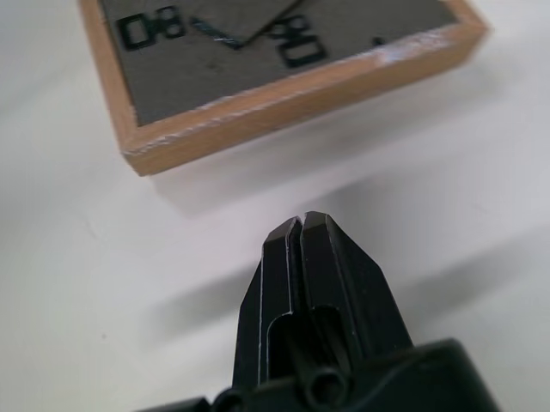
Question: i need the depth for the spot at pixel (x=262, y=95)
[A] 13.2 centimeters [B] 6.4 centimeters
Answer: A

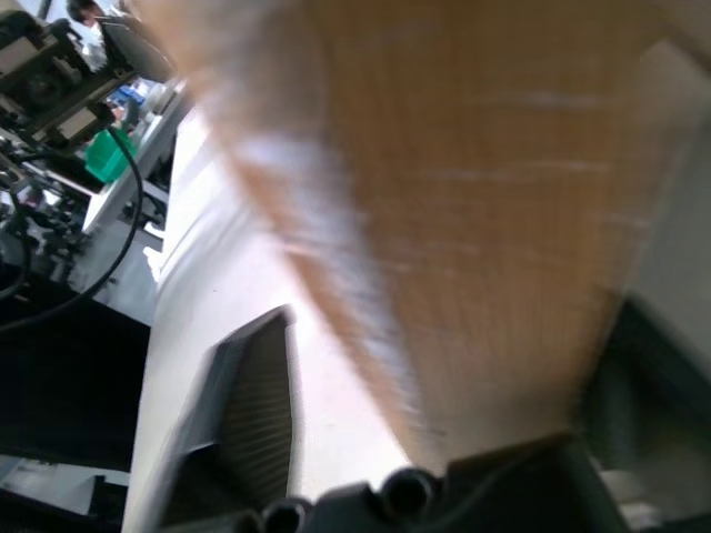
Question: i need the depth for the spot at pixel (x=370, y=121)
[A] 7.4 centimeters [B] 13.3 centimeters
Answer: A

